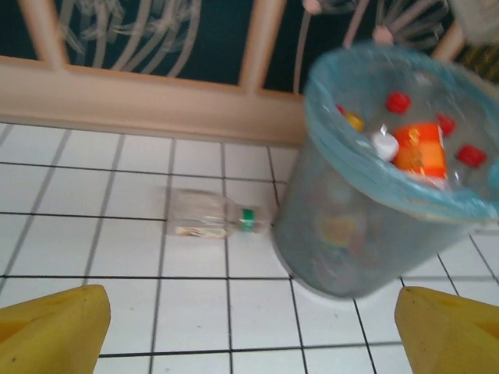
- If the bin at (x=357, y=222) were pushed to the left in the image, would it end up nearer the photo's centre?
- yes
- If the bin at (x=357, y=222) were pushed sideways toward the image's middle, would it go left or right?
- left
